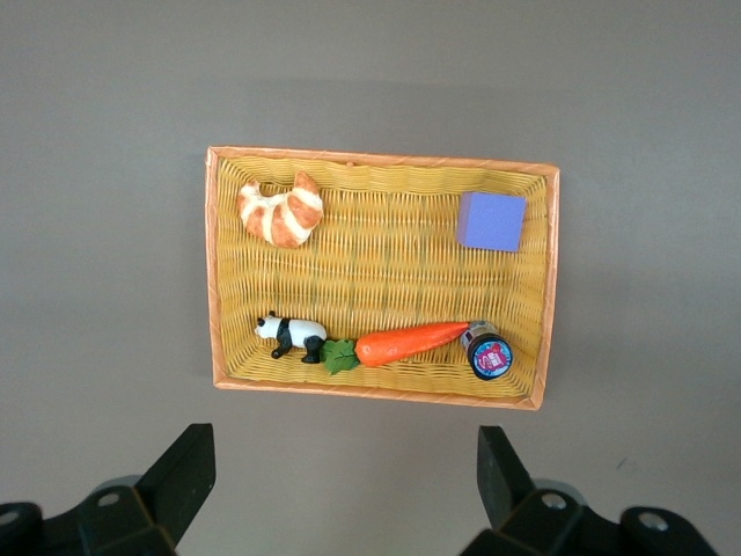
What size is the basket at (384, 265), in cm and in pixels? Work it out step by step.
Physical size ≈ 40.0 cm
Edge pixels: (207, 268), (554, 286)
Size in pixels = √((554 − 207)² + (286 − 268)²) = 347 px
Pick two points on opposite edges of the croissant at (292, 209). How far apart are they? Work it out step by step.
Physical size ≈ 9.7 cm
Edge pixels: (243, 220), (322, 204)
Size in pixels = √((322 − 243)² + (220 − 204)²) = 81 px
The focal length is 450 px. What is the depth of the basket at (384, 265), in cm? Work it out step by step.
Distance = focal length × physical size ÷ size in pixels = 450 × 40.0 ÷ 347 = 51.9 cm
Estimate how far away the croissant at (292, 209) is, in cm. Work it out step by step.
Distance = focal length × physical size ÷ size in pixels = 450 × 9.7 ÷ 81 = 53.9 cm
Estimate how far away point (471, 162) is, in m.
0.494
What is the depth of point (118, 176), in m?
0.571
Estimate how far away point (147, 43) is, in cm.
54.6
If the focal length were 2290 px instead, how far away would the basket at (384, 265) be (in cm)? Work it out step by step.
Distance = focal length × physical size ÷ size in pixels = 2290 × 40.0 ÷ 347 = 264.0 cm
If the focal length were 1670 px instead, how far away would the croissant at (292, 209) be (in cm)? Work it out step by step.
Distance = focal length × physical size ÷ size in pixels = 1670 × 9.7 ÷ 81 = 200.0 cm
